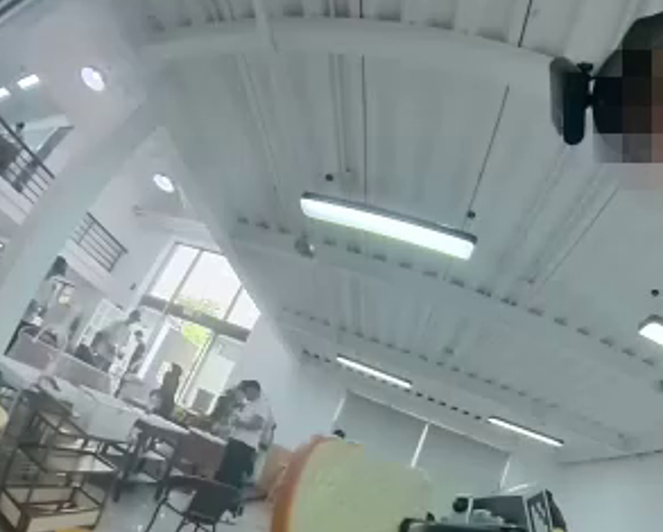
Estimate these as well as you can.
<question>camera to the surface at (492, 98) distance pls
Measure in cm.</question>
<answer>167.7 cm</answer>
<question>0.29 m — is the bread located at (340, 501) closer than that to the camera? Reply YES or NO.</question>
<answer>YES</answer>
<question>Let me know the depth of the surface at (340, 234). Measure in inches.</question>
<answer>121.4 in</answer>
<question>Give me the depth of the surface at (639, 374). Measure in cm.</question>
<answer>232.3 cm</answer>
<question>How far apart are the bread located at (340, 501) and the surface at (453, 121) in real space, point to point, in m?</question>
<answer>2.045 m</answer>
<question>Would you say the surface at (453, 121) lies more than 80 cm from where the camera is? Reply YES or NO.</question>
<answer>YES</answer>
